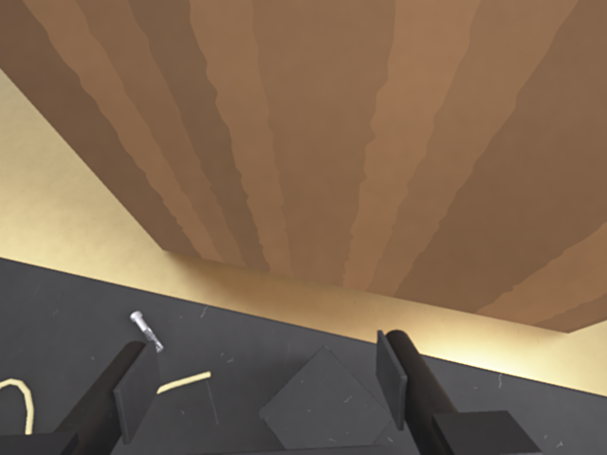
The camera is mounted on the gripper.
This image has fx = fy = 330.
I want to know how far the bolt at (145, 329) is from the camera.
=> 240mm
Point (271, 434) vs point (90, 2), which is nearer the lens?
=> point (271, 434)
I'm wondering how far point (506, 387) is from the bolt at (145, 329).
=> 256mm
